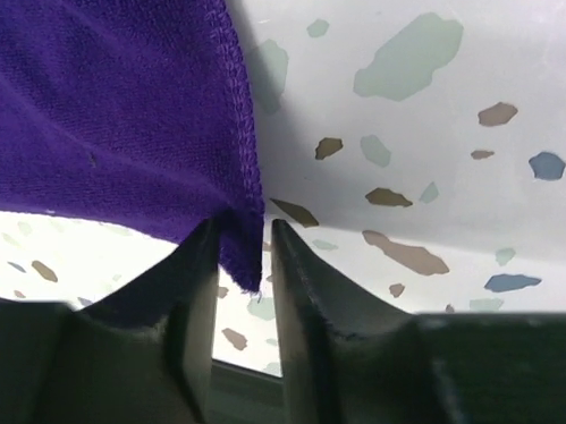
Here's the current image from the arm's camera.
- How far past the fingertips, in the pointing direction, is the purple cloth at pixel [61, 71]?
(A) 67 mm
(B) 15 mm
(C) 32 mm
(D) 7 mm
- (C) 32 mm
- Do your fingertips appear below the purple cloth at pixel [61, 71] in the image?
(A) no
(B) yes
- (B) yes
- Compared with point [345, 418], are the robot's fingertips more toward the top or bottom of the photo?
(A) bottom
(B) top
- (B) top
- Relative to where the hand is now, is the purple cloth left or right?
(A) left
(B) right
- (A) left
